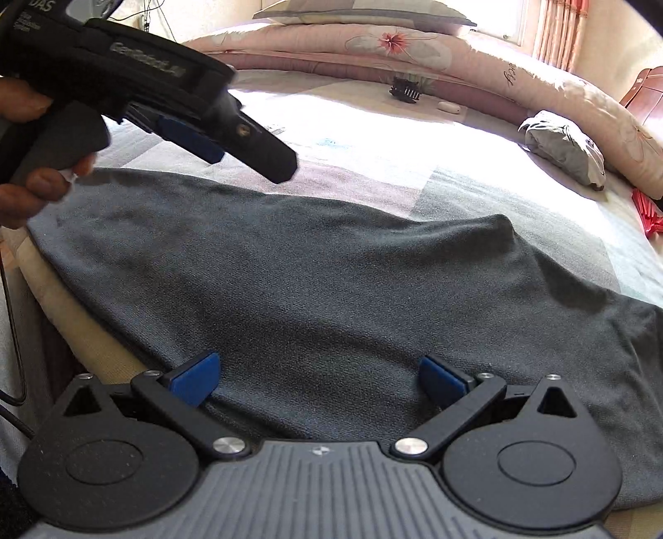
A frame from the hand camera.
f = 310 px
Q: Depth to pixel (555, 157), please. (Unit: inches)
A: ~16.3 in
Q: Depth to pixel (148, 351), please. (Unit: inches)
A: ~5.7 in
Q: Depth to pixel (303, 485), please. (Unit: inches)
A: ~1.8 in
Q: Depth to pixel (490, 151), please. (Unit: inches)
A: ~16.3 in
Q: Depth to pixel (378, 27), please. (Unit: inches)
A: ~25.4 in
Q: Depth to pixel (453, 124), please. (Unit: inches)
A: ~19.7 in
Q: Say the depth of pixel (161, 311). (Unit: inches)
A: ~6.4 in
